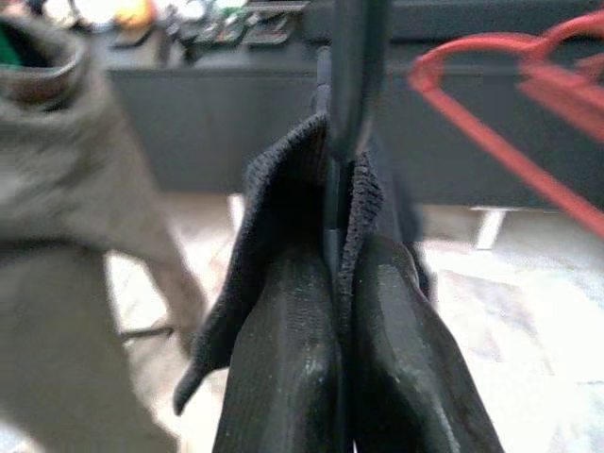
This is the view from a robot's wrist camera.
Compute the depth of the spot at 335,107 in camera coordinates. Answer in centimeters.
Approximately 6.2 cm.
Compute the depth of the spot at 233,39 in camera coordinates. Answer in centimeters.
Approximately 83.4 cm.
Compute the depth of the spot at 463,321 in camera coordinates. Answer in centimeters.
Approximately 88.0 cm.
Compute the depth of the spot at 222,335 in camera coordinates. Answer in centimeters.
Approximately 8.9 cm.
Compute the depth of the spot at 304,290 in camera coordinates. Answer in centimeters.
Approximately 6.4 cm.
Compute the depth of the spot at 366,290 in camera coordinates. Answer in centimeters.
Approximately 6.6 cm.
